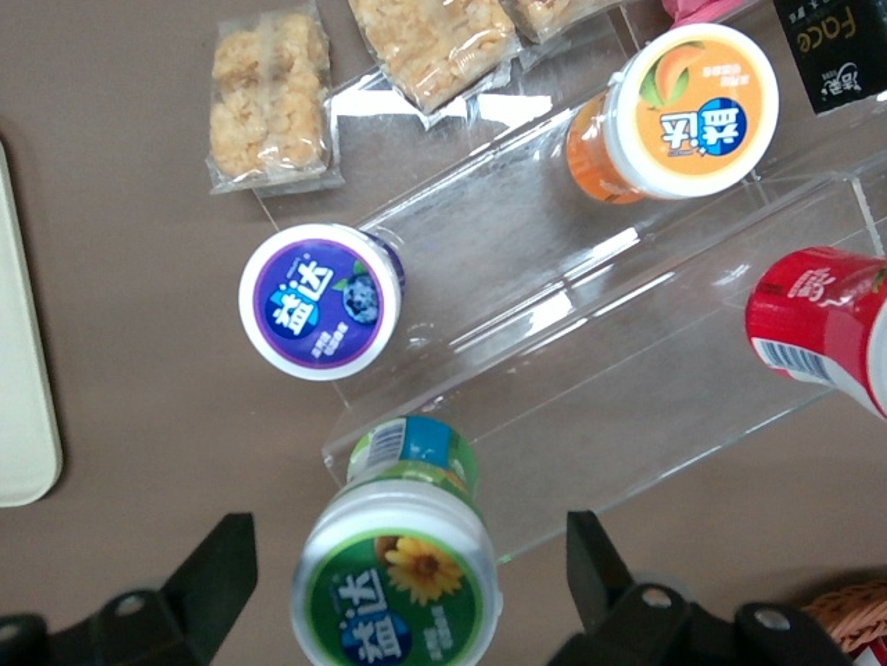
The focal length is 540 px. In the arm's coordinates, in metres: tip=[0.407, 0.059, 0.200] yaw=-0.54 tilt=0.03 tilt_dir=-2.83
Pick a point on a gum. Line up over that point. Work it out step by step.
Gum: pixel (399, 575)
Where the gripper would land: (416, 517)
Offset right in the image ≈ -0.002 m
Offset up in the image ≈ -0.005 m
Image right, in the arm's axes = (cos(yaw), sin(yaw)) = (cos(-0.54), sin(-0.54)) = (0.858, -0.514)
Image up, in the arm's axes = (-sin(yaw), cos(yaw)) = (0.514, 0.858)
Move = offset right * image right + offset up * image up = -0.002 * (0.858, -0.514) + (-0.005) * (0.514, 0.858) = (-0.004, -0.003) m
Target = tip + move = (0.407, 0.059) + (-0.004, -0.003) = (0.403, 0.056) m
Length of the move = sqrt((-0.004)^2 + (-0.003)^2) = 0.005 m
Already lined up (within 0.02 m)? 0.005 < 0.02, so yes
